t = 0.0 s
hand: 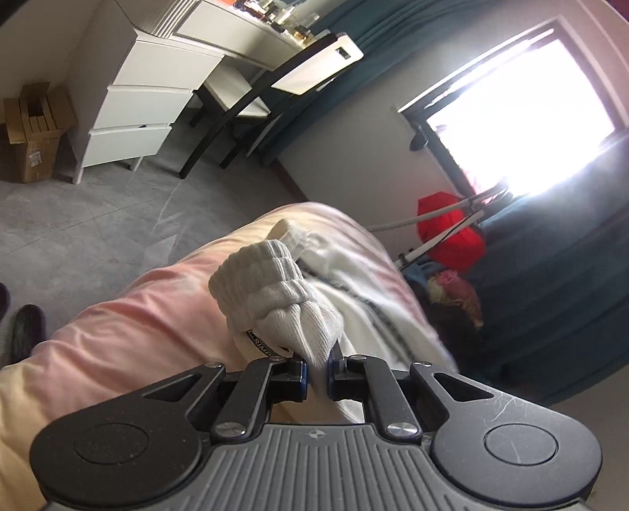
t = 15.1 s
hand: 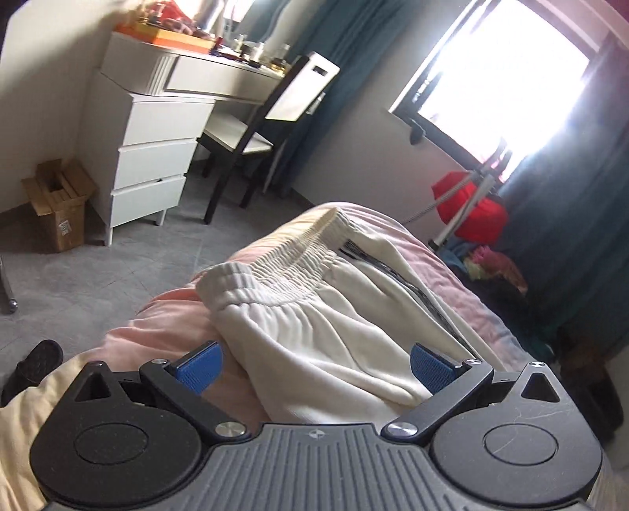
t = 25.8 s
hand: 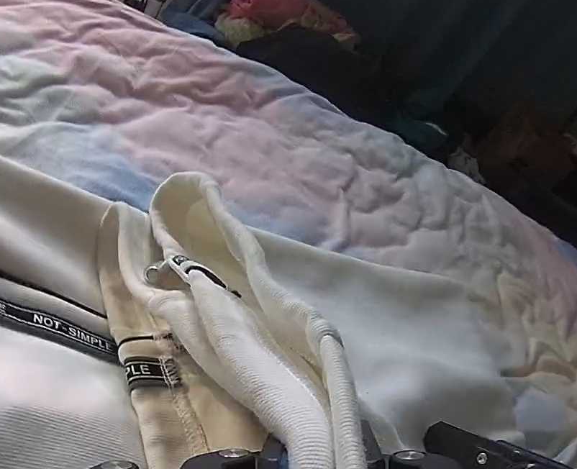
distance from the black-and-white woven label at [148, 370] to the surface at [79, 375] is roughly 0.03 meters
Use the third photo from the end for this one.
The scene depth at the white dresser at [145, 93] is 0.66 meters.
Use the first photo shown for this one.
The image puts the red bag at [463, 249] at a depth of 1.28 meters.
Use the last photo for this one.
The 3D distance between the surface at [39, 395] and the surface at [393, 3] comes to 1.76 meters.
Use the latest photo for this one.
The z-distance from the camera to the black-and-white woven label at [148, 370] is 0.20 meters.
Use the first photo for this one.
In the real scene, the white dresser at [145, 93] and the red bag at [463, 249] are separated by 1.44 meters, point to point.
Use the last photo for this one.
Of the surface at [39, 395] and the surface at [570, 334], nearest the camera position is the surface at [39, 395].
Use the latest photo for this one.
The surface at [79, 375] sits 0.20 meters from the camera.
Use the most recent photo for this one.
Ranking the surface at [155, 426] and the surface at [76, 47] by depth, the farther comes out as the surface at [76, 47].
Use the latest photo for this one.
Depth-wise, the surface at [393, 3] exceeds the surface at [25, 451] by 1.50 meters.
